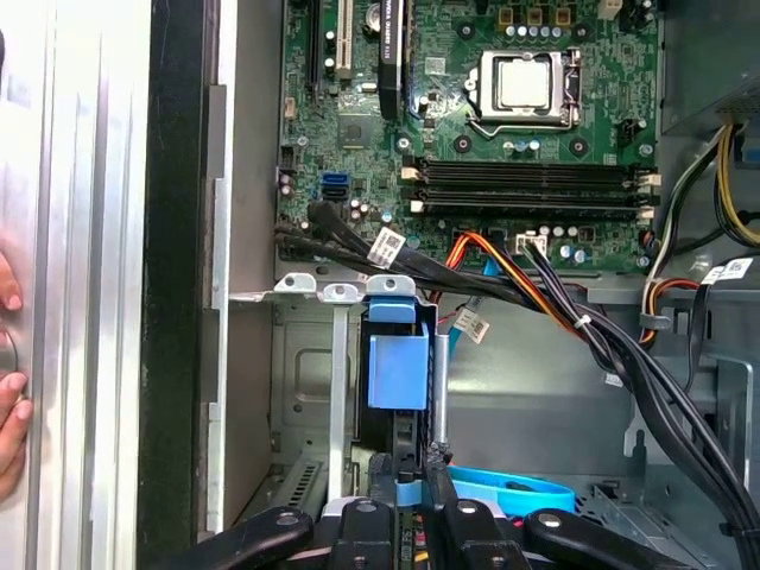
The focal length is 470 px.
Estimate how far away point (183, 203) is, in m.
0.152
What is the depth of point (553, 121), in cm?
30.1
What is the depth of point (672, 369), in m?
0.261
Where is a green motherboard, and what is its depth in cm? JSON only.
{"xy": [336, 131], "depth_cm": 30.8}
